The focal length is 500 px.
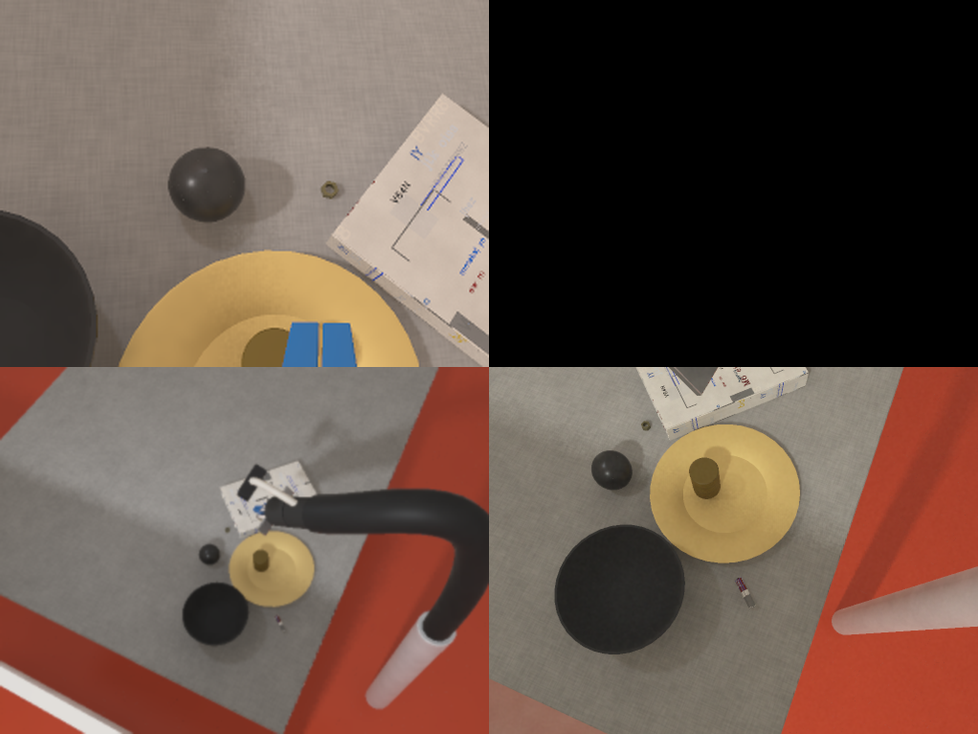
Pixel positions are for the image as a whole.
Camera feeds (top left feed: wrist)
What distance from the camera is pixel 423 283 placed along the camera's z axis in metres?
0.36

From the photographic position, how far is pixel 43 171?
0.42 meters

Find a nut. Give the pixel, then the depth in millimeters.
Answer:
[330, 185], 414 millimeters

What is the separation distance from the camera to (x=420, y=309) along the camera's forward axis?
364mm

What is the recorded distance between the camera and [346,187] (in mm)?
419

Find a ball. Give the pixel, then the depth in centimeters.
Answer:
[206, 185], 35.9 centimeters

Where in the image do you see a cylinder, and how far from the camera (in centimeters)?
(265, 359), 31.7 centimeters
